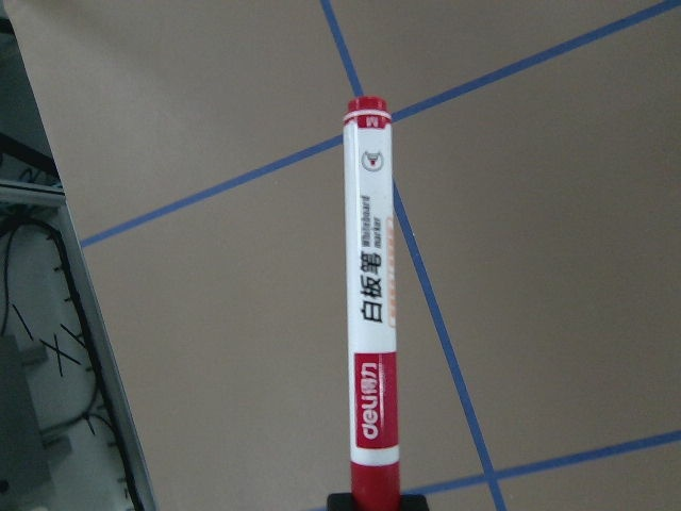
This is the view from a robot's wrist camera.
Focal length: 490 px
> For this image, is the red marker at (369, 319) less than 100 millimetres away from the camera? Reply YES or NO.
NO
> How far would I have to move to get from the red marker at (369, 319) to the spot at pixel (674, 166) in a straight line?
Approx. 462 millimetres
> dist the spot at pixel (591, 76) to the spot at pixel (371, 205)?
Approx. 443 millimetres
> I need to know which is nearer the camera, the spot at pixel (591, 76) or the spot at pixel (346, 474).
The spot at pixel (591, 76)
